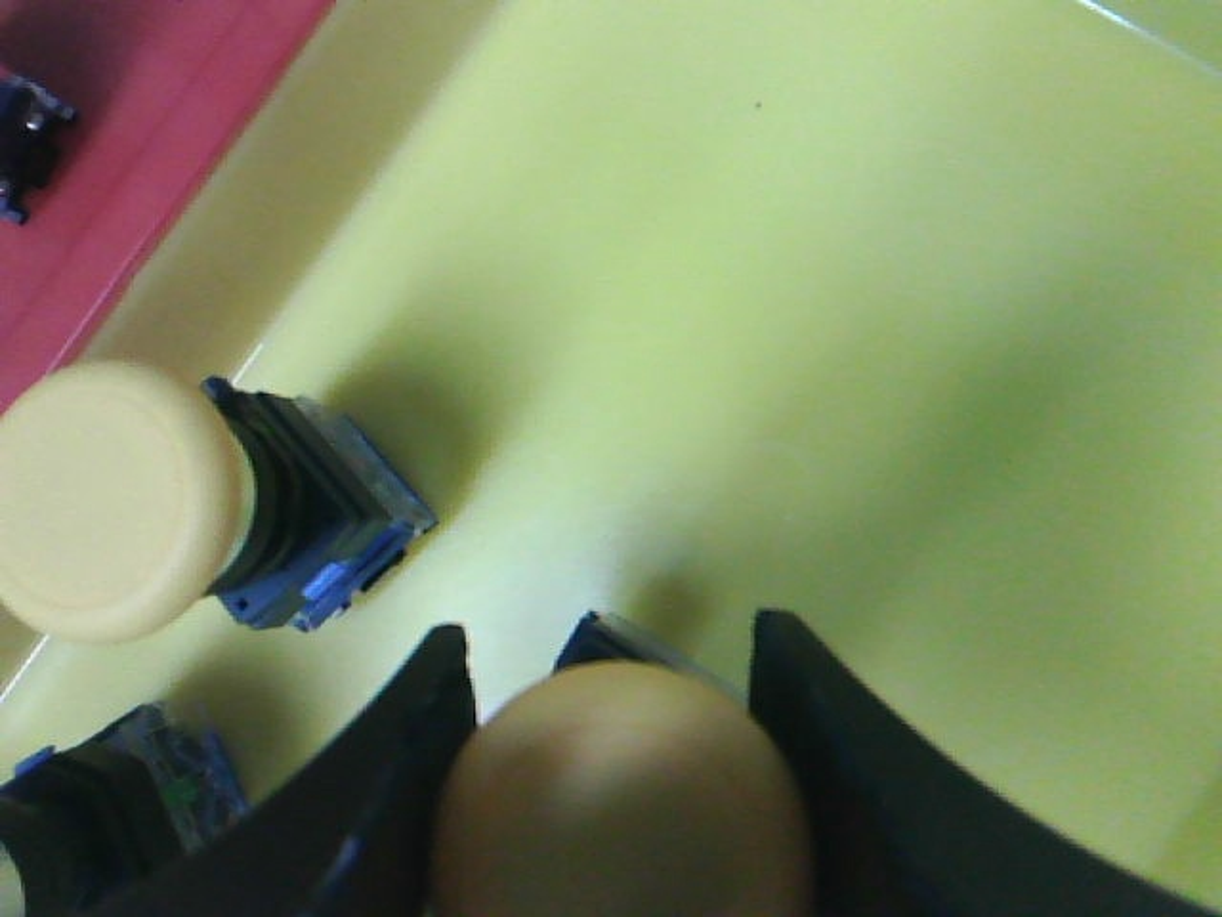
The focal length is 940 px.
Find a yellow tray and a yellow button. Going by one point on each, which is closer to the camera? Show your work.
Yellow tray: at (728, 306), depth ≈ 19.2 cm
Yellow button: at (125, 472), depth ≈ 12.7 cm
Depths: 12.7 < 19.2
Closer: yellow button
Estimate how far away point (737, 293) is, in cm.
19.2
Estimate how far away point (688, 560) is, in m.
0.188
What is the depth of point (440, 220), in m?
0.205
